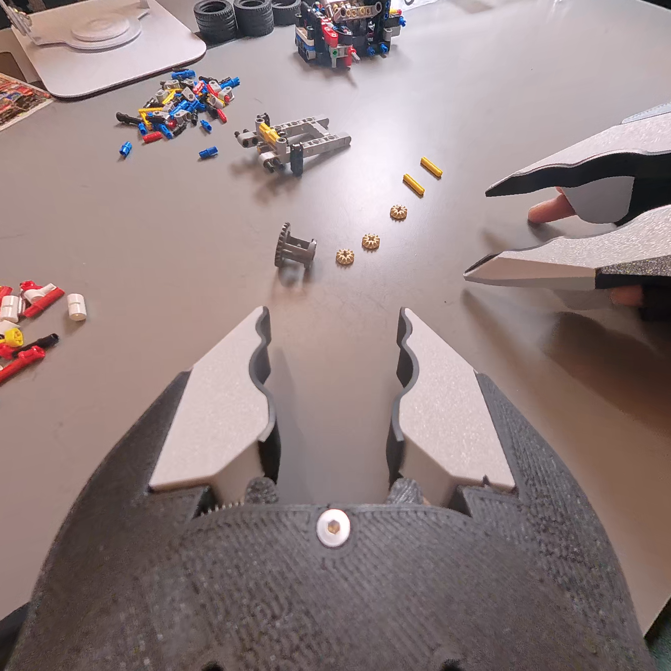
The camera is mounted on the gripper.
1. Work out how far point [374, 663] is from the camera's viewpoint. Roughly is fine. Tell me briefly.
From the viewpoint of this photo, point [374, 663] is 4 centimetres away.
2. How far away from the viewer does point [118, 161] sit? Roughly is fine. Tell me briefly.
Point [118, 161] lies at roughly 24 centimetres from the camera.
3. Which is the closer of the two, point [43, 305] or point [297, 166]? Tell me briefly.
Of point [43, 305] and point [297, 166], the camera is closer to point [43, 305].
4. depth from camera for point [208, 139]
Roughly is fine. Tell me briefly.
The camera is separated from point [208, 139] by 25 centimetres.
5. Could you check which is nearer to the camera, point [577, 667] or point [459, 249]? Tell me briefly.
Out of point [577, 667] and point [459, 249], closest to the camera is point [577, 667].
